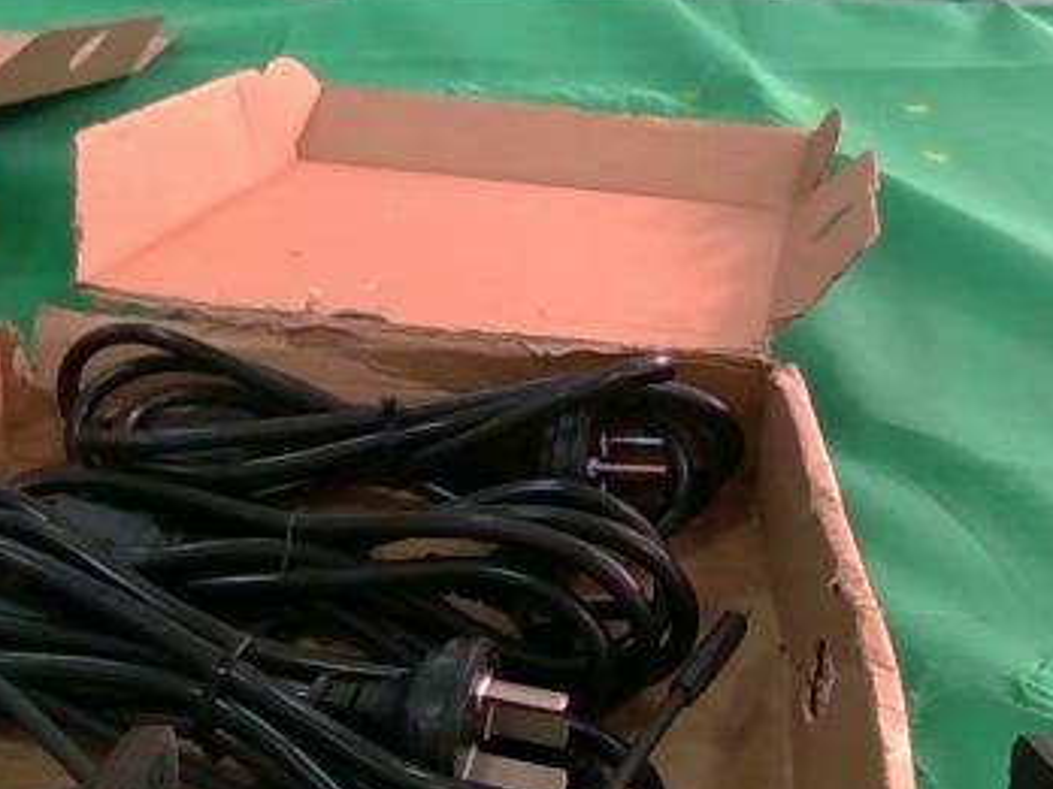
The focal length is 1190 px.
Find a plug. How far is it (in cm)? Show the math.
Location: (446, 708)
Edge pixels: (424, 763), (489, 647)
Size in pixels = √((489 - 424)² + (763 - 647)²) = 133 px
Actual size ≈ 2.7 cm
Distance from the camera = focal length · actual size / size in pixels = 1190 · 2.7 / 133 = 24.2 cm
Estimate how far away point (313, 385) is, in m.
0.36
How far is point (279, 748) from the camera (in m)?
0.25
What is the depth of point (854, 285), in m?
0.45
